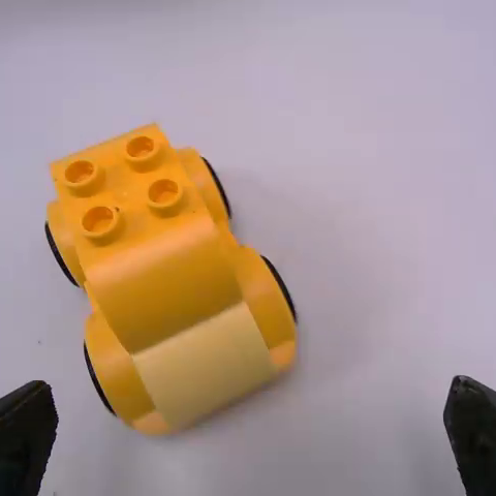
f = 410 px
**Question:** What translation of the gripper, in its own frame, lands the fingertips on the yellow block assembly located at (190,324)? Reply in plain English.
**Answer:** The TCP reaches the yellow block assembly after a tool-frame translation of 1.5 cm left, 1.2 cm up and 1.3 cm forward.

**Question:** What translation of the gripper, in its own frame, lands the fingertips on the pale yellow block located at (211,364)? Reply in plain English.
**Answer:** The TCP reaches the pale yellow block located at (211,364) after a tool-frame translation of 1.0 cm left, 0.2 cm up and 1.0 cm forward.

